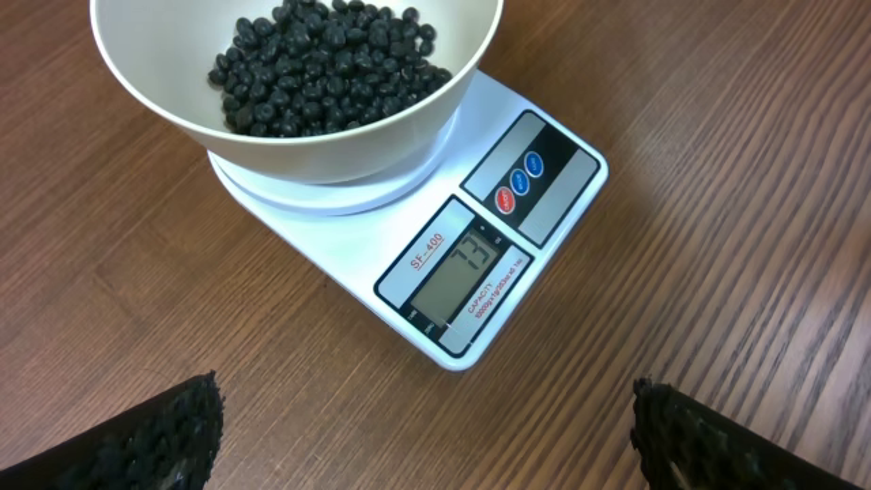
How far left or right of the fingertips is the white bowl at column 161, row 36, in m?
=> 0.130m to the left
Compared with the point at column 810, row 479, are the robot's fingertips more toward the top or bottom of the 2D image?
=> Top
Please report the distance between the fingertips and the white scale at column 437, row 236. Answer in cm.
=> Roughly 14.1cm
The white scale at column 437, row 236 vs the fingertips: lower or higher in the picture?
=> Higher
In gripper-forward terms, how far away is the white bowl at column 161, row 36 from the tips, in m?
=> Roughly 0.159m
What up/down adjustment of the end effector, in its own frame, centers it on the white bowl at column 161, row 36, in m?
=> 0.071m up
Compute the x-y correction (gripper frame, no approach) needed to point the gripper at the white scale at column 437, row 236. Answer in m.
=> 0.001m to the right and 0.024m down
